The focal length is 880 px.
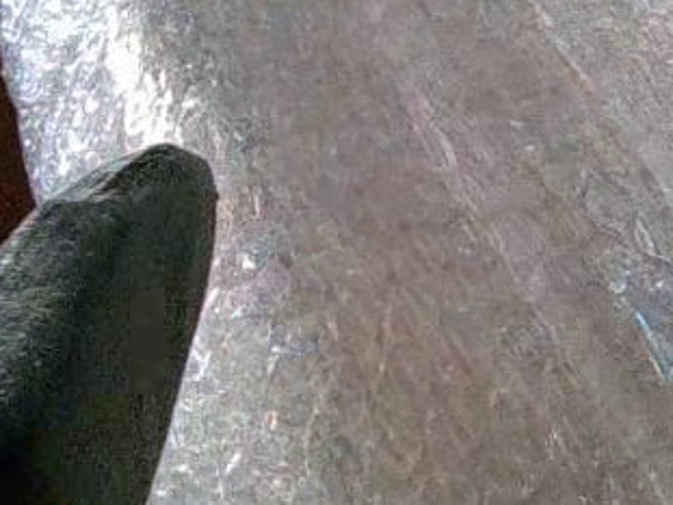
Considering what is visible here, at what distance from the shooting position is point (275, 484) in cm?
15.6

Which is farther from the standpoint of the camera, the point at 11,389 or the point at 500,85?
the point at 500,85

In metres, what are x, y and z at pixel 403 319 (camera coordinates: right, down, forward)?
(0.012, 0.012, 0.163)

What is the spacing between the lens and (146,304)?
81 millimetres

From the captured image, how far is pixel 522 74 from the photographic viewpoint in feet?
0.624

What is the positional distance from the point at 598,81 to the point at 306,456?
0.102 metres

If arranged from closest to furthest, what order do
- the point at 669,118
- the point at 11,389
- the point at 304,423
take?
the point at 11,389 → the point at 304,423 → the point at 669,118

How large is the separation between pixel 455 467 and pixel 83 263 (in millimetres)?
94

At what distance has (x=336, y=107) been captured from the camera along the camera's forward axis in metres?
0.187

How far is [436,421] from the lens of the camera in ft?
0.505

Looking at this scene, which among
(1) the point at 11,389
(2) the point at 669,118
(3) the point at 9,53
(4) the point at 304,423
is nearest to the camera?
(1) the point at 11,389

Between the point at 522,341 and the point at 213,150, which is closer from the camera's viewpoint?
the point at 522,341

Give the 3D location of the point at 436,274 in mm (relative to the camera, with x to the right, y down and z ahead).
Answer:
(19, 4, 167)

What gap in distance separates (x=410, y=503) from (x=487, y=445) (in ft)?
0.053

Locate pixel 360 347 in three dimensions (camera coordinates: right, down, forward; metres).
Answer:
(0.004, 0.017, 0.161)

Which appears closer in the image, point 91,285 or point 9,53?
point 91,285

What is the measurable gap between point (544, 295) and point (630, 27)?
7.7 cm

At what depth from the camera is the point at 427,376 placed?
0.158 m

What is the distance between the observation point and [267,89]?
0.191m

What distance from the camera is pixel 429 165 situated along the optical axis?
7.03 inches

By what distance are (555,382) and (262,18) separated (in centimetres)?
10.6

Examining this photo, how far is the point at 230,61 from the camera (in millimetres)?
196
